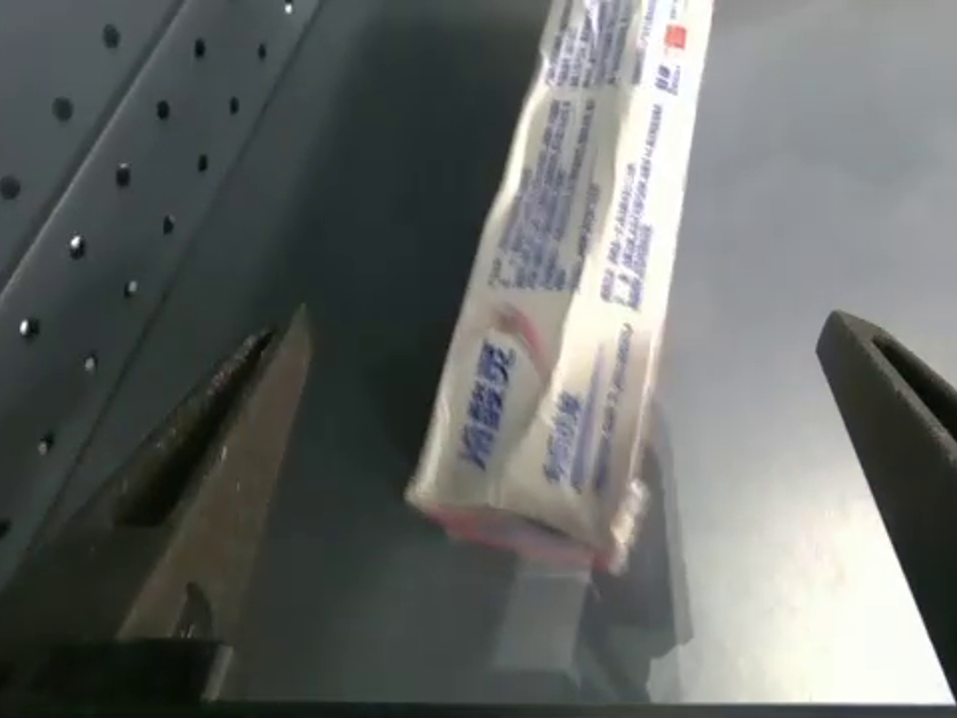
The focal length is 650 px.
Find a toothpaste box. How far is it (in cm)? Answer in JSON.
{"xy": [529, 481], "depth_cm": 10.5}
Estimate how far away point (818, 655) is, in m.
0.151
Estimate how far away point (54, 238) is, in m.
0.159
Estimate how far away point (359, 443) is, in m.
0.175
